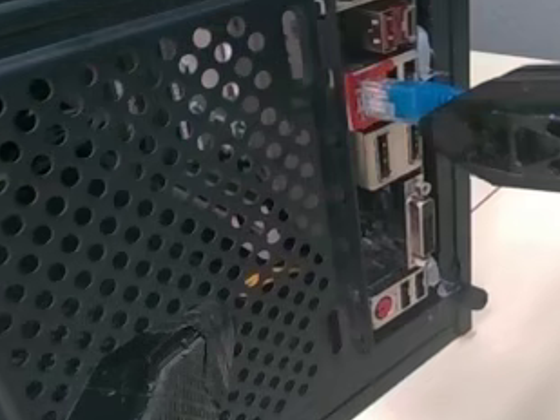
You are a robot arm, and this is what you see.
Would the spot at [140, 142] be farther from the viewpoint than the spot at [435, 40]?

No.

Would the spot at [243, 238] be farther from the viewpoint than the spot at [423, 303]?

No.

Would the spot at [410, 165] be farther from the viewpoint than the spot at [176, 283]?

Yes.

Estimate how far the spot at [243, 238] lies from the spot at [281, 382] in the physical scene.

About 59mm.

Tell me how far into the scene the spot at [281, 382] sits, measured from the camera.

About 239mm.

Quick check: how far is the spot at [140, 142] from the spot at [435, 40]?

About 111mm.

